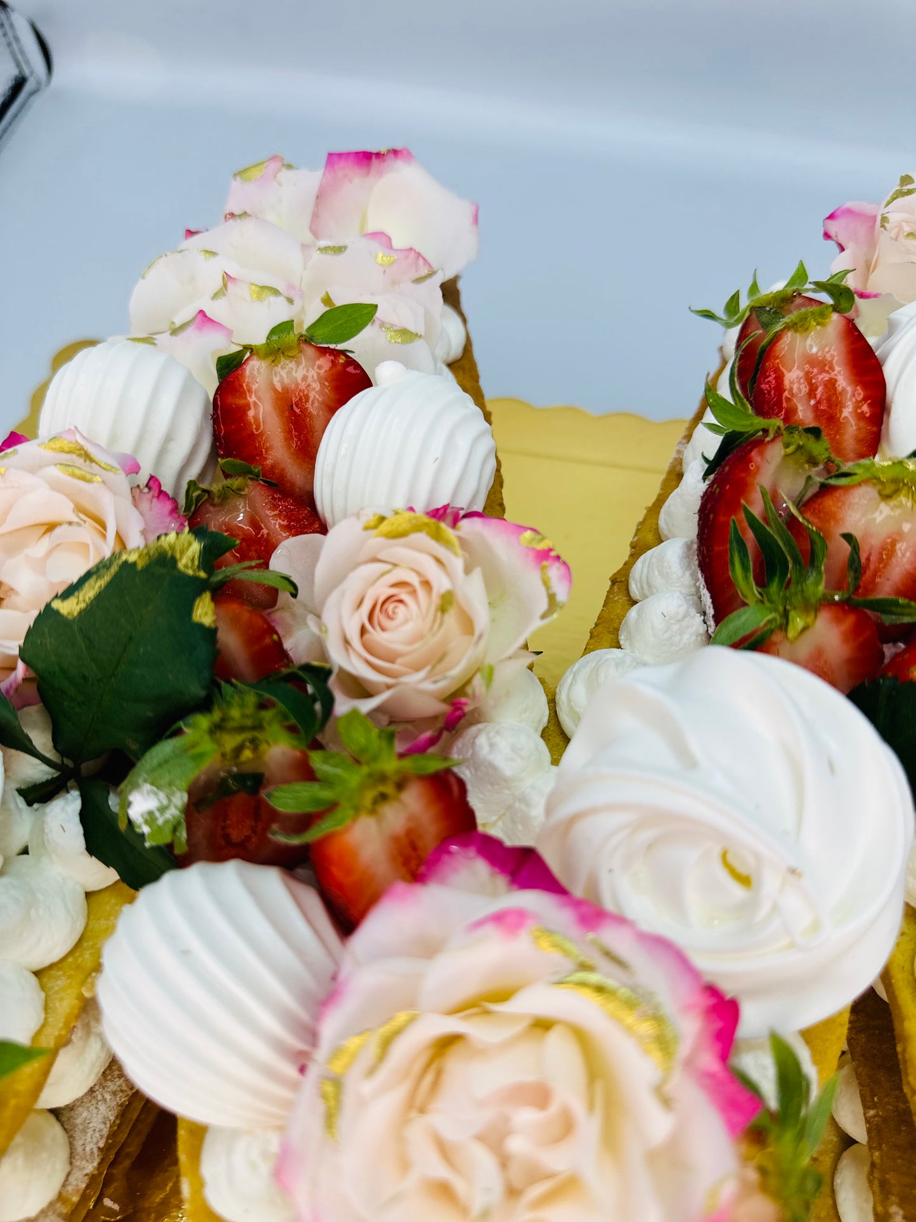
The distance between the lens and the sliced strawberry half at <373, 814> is 10 inches.
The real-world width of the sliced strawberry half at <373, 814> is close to 1 inch.
